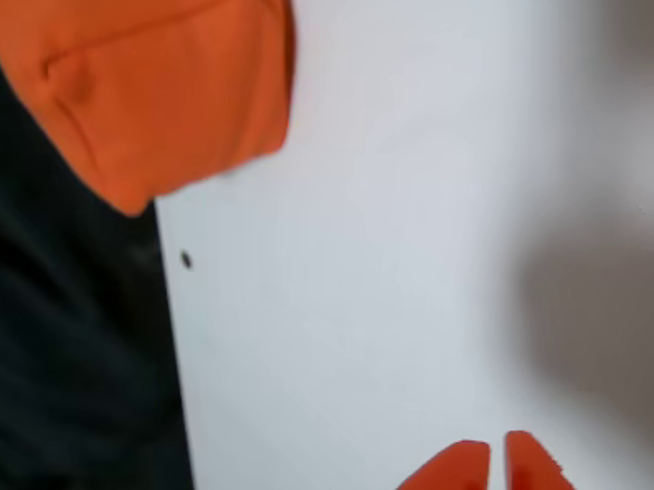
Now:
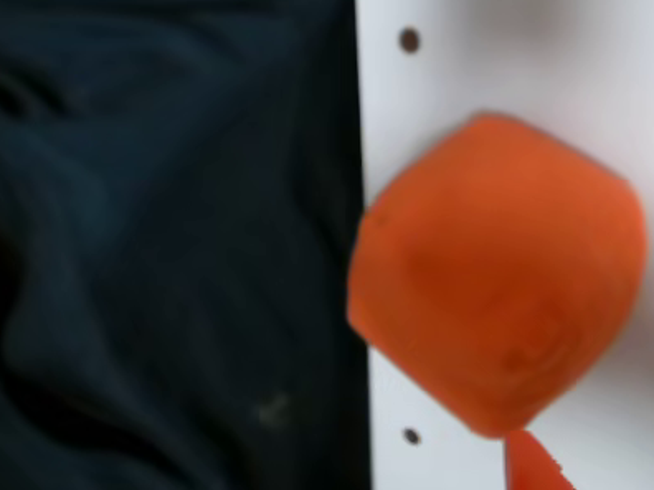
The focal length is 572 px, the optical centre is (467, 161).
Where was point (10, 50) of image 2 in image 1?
out of view
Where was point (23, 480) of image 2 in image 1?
out of view
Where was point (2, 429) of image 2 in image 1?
out of view
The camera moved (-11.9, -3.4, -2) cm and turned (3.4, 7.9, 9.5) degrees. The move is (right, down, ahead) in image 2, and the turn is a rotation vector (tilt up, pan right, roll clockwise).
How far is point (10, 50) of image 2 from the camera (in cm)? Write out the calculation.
Same point in image 1: out of view, so can't triangulate
Estimated depth ≈ 25.3 cm
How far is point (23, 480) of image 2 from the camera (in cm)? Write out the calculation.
Same point in image 1: out of view, so can't triangulate
Estimated depth ≈ 31.7 cm
